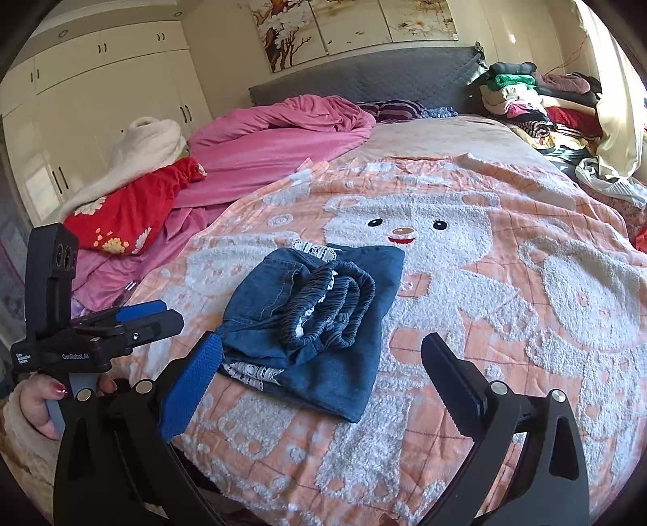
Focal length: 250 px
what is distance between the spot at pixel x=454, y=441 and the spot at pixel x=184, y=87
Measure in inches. Somewhere around 131.5 inches.
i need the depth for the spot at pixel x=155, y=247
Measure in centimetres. Somewhere near 57.7 centimetres.
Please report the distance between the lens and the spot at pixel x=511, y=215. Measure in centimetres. It's roughly 32.5 centimetres from the lens.
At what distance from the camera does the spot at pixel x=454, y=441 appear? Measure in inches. 5.7 inches.
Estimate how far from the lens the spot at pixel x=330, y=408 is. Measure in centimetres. The camera is 18.1 centimetres from the spot at pixel x=330, y=408.
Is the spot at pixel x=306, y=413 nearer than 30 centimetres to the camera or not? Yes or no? yes
